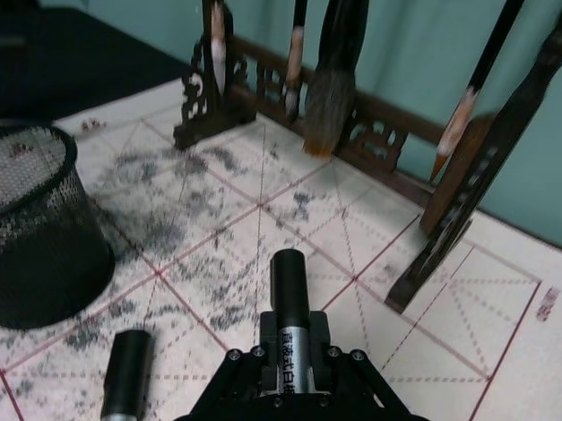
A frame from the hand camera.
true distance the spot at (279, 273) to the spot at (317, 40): 11.4 inches
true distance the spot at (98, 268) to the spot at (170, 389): 3.6 inches
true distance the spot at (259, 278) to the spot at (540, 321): 7.7 inches
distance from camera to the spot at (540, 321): 9.3 inches
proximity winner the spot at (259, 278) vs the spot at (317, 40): The spot at (259, 278)
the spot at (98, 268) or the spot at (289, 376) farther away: The spot at (98, 268)
